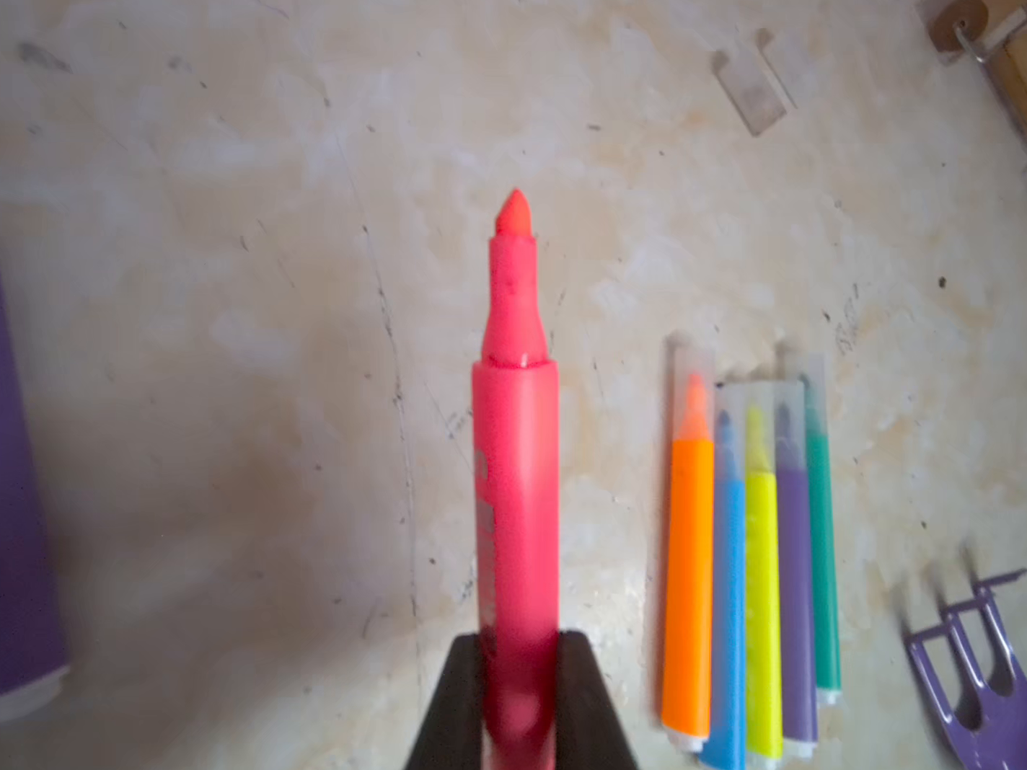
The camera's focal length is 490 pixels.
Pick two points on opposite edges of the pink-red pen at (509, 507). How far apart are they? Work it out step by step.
Actual size ≈ 1.4 cm
Opposite edges: (477, 507), (558, 507)
Apparent size = 558 - 477 = 81 px
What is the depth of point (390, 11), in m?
0.178
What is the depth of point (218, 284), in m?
0.142
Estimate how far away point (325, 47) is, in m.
0.167
